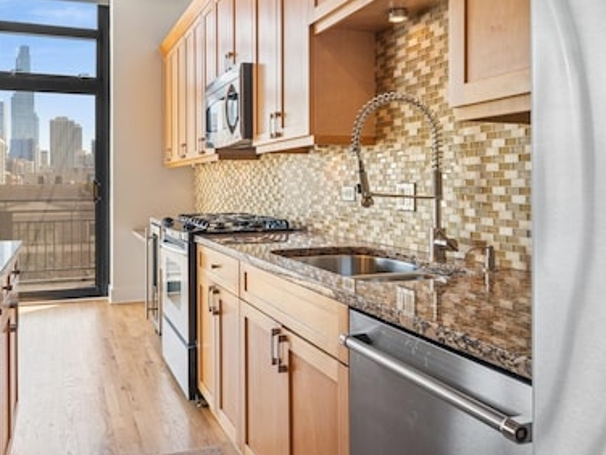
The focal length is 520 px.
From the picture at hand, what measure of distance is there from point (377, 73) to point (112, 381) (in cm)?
233

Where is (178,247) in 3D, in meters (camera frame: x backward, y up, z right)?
(-2.94, -0.11, -0.73)

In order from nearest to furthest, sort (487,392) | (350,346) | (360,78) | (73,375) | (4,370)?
1. (487,392)
2. (350,346)
3. (4,370)
4. (360,78)
5. (73,375)

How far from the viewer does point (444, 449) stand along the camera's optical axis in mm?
1098

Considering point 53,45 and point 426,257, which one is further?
point 53,45

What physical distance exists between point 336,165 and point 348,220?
301mm

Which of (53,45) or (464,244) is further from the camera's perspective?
(53,45)

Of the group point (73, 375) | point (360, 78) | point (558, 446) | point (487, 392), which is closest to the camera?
point (558, 446)

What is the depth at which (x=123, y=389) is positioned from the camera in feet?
9.78

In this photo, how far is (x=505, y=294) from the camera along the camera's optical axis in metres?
1.36

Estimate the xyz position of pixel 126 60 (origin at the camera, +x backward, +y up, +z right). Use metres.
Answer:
(-4.93, 1.69, -1.78)

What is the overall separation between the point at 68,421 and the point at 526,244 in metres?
2.26

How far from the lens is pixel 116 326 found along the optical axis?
13.9ft

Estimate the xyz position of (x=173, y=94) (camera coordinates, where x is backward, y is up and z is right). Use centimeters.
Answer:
(-467, 125, -122)

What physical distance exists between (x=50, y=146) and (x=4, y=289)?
11.6ft

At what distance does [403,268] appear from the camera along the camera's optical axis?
1986 millimetres

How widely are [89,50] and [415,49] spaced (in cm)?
410

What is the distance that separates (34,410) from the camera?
2.65 meters

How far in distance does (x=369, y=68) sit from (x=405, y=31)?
247 millimetres

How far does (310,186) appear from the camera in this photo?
2937 millimetres

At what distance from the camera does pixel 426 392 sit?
3.75 ft

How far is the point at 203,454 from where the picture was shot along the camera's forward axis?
92.1 inches
